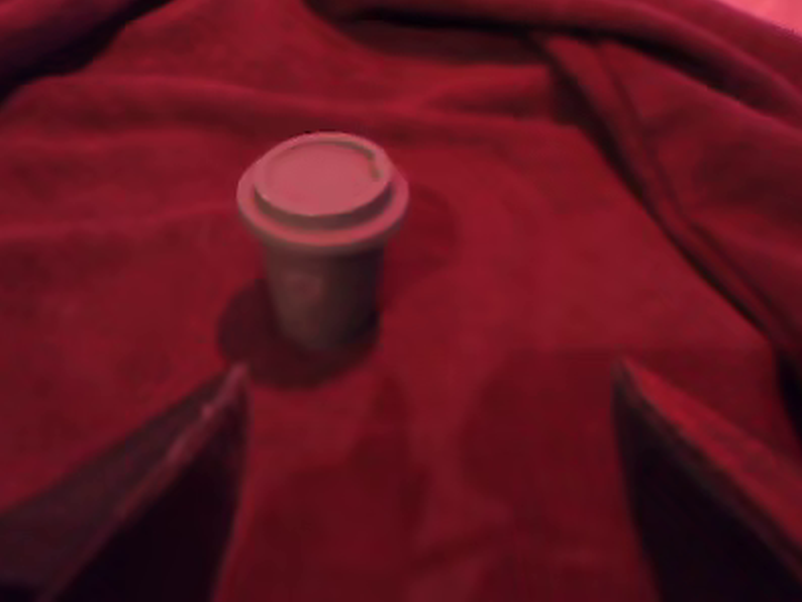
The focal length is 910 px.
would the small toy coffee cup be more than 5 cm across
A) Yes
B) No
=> B
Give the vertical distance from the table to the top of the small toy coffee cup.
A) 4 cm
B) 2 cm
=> A
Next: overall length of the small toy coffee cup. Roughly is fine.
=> 4 cm
